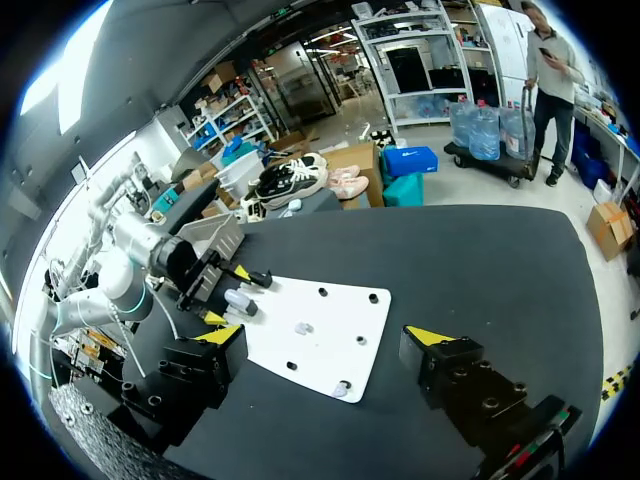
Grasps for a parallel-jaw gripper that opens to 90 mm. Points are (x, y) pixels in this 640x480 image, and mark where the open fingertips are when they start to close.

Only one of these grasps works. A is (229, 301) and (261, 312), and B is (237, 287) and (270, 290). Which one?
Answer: A

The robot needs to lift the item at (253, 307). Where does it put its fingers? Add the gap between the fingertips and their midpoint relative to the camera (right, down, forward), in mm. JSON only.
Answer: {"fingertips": [[238, 317], [250, 294]], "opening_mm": 47, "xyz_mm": [-138, 94, 338]}

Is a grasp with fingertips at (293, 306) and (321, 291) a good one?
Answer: No

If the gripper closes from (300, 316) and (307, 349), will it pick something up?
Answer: Yes

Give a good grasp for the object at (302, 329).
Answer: [[294, 343], [316, 317]]

